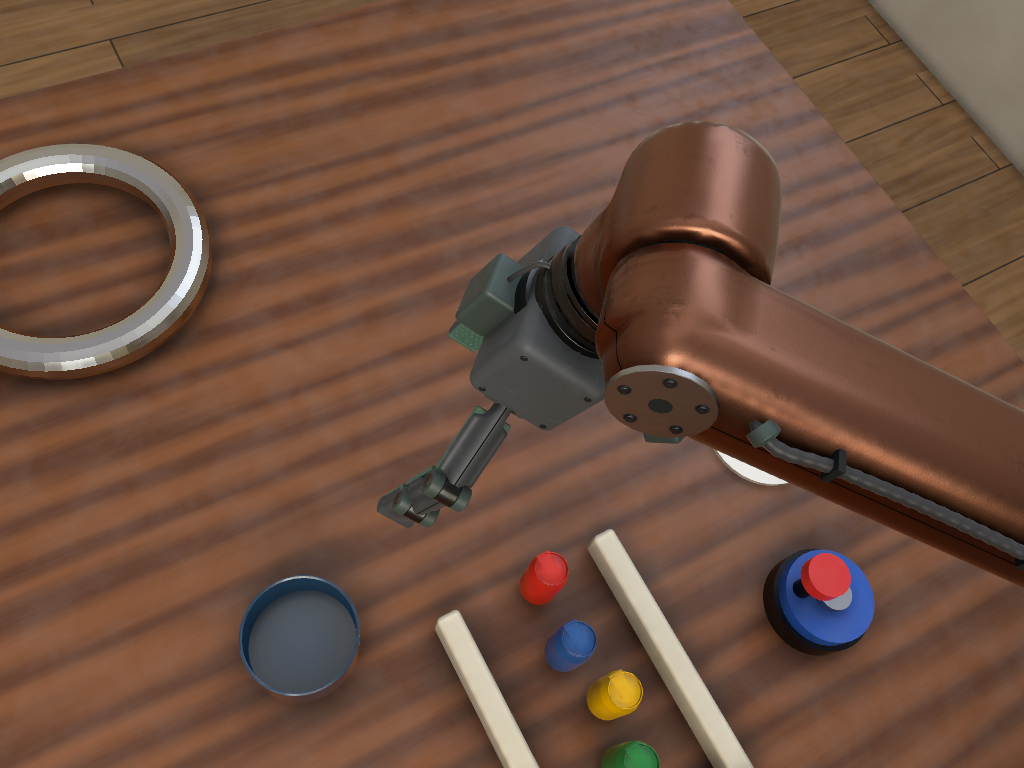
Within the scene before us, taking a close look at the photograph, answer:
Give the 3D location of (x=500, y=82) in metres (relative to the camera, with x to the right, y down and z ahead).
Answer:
(-0.016, -0.422, 1.235)

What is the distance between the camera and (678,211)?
36.8 centimetres

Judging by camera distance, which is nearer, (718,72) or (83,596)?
(83,596)

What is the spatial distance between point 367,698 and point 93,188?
68.2cm

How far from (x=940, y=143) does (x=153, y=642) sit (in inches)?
91.30

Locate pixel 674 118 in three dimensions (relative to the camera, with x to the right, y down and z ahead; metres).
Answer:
(0.231, -0.378, 1.257)

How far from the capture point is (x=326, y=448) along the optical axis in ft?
3.166

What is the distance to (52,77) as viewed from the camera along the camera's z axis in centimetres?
202.6

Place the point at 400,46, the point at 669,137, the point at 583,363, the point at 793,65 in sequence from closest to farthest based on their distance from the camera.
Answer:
the point at 669,137 → the point at 583,363 → the point at 400,46 → the point at 793,65

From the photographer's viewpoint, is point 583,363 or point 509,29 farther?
point 509,29

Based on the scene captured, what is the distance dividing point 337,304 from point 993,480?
0.800 meters

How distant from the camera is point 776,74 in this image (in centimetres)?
132.7

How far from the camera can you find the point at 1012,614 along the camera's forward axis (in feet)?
3.295

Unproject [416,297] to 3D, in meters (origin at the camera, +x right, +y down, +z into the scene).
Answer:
(-0.115, -0.104, 1.065)

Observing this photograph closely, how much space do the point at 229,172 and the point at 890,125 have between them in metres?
1.923

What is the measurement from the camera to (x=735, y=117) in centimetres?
127.6

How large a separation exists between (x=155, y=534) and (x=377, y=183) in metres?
0.507

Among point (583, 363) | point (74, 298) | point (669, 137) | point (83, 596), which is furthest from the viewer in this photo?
point (74, 298)

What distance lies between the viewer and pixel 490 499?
0.968 meters

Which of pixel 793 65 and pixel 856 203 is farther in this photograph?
pixel 793 65

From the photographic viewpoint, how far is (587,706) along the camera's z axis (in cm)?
89.0

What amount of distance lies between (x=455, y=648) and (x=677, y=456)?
34.6 centimetres

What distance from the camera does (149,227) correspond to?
1050 mm
